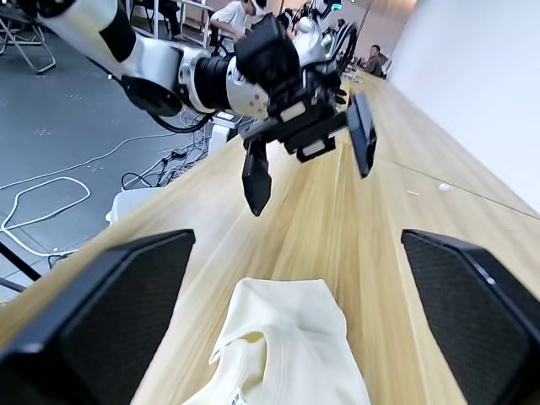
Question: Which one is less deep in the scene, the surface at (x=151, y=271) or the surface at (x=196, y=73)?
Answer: the surface at (x=151, y=271)

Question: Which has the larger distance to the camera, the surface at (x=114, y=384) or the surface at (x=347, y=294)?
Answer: the surface at (x=347, y=294)

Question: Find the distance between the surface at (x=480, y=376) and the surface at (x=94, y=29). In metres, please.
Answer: 0.402 m

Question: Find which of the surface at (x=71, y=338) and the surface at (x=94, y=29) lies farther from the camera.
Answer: the surface at (x=94, y=29)

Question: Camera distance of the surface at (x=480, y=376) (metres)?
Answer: 0.058 m

